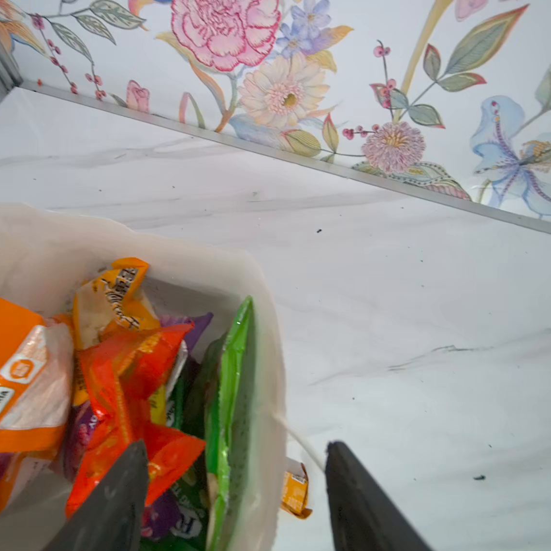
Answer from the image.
To come in line with the gripper, the orange-red sachet located at 133,392 has to travel across the image to the right.
Left/right direction to push the orange-red sachet located at 133,392 to the green chips bag located at 230,400: right.
